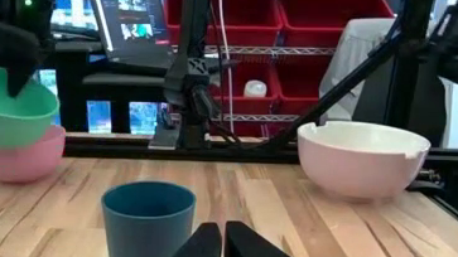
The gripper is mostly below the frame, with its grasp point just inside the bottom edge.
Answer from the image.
1. For alignment with the dark blue bowl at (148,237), is a left correction of the hand required? Return a boolean.
True
2. How far away along the pointing direction is the dark blue bowl from the gripper fingertips (inches)? Just the number.
6.8
